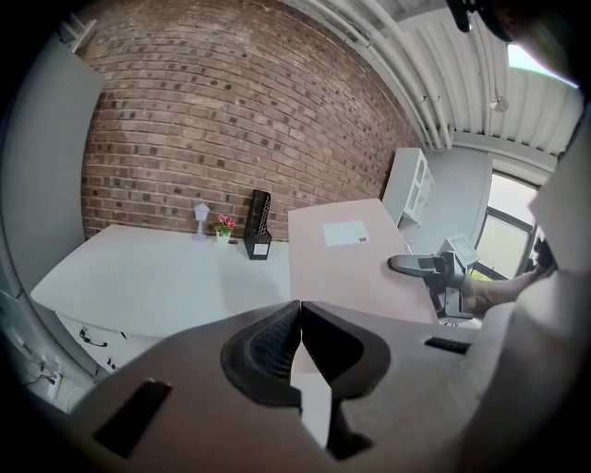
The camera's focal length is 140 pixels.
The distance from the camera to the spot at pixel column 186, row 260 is 19 inches.
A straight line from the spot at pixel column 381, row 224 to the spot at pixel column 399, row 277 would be 5 inches long.
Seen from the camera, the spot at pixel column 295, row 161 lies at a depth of 32 inches.
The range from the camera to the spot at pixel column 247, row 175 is 28 inches.
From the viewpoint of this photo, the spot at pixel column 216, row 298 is 15 inches away.
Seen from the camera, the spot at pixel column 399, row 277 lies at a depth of 8 inches.
